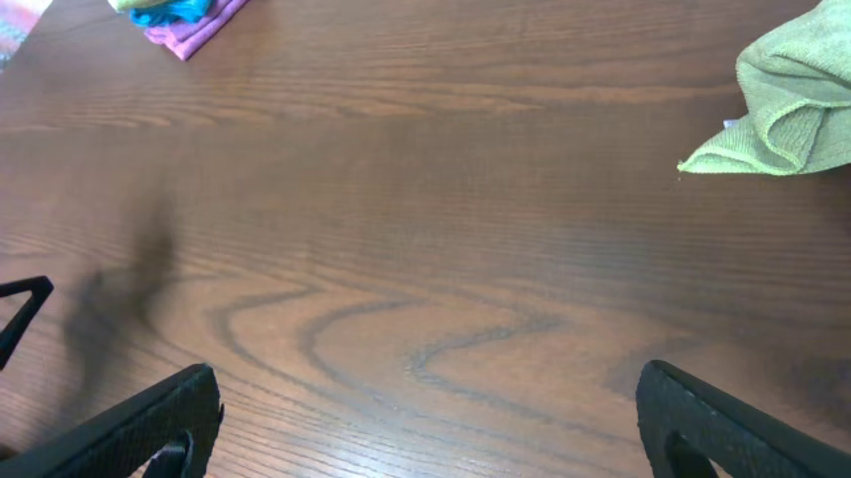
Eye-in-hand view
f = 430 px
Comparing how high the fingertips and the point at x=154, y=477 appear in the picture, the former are higher.
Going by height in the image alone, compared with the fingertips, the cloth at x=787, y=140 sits higher.
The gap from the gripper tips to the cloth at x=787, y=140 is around 0.31 m.
